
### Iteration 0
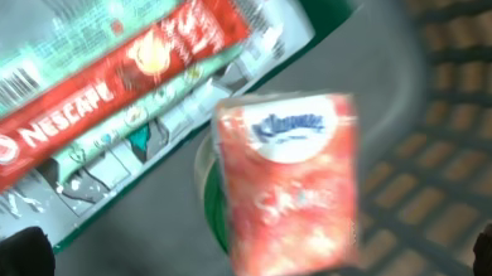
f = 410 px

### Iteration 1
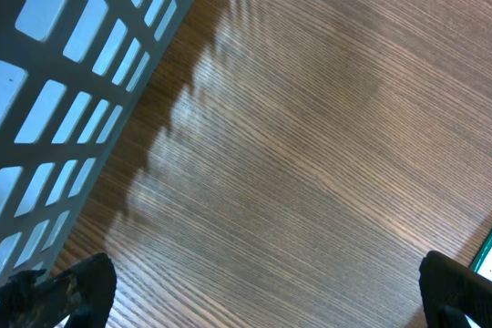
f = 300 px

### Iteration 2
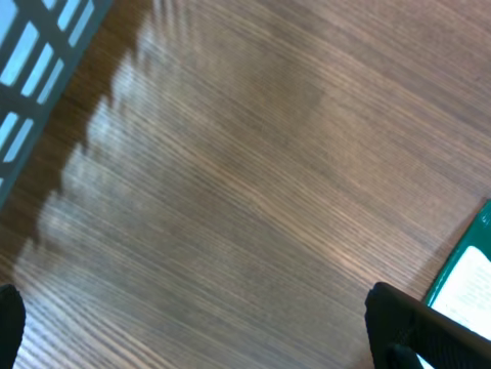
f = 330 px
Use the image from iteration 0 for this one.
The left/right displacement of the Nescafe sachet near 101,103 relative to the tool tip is 0.079 m to the left.
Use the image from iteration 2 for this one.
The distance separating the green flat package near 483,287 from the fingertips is 0.252 m.
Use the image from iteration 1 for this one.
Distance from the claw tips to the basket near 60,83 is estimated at 0.133 m.
